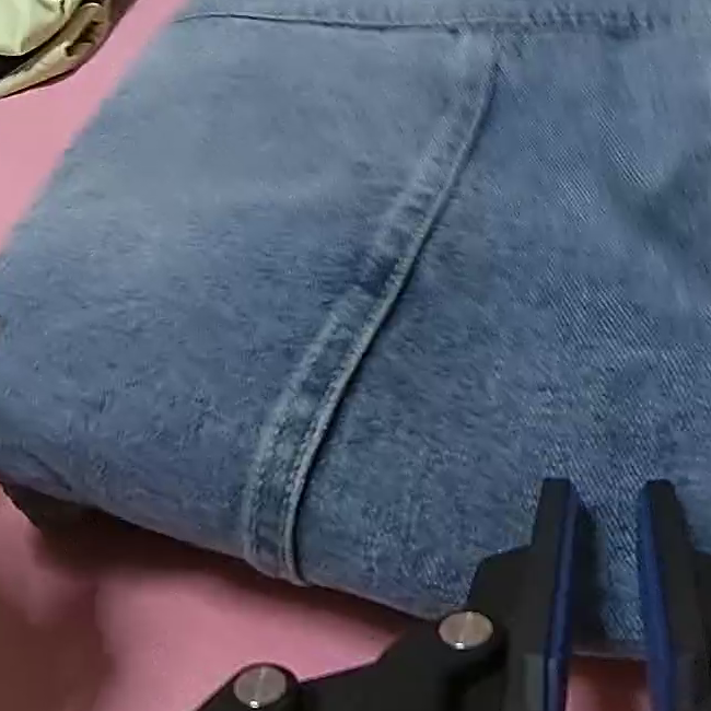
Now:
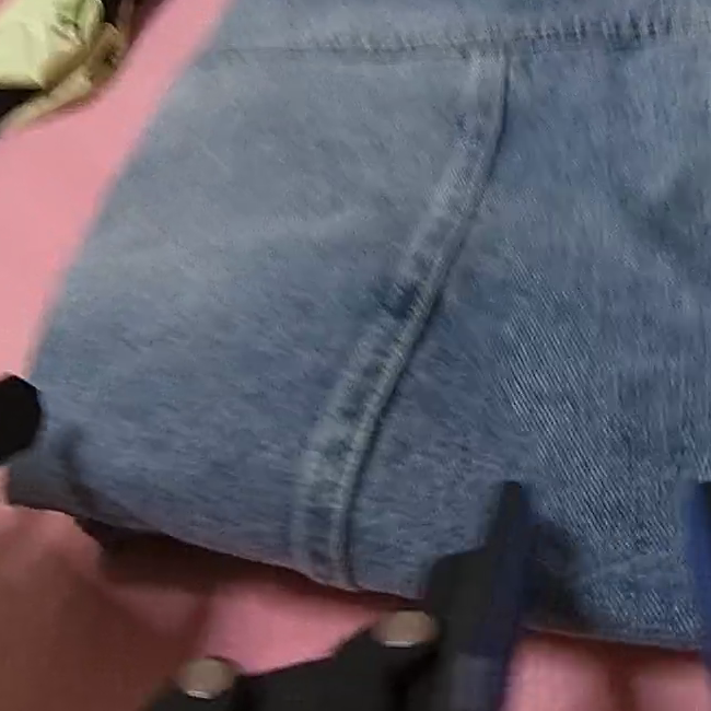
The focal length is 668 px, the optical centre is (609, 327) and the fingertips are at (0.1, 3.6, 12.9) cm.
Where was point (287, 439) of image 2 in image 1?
[242, 412]
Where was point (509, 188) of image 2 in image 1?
[493, 168]
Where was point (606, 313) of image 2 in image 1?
[594, 301]
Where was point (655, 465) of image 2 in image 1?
[641, 463]
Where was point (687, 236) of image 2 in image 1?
[682, 227]
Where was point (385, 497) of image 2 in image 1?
[346, 482]
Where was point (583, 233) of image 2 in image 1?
[570, 217]
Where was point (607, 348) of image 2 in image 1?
[594, 337]
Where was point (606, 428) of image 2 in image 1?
[590, 421]
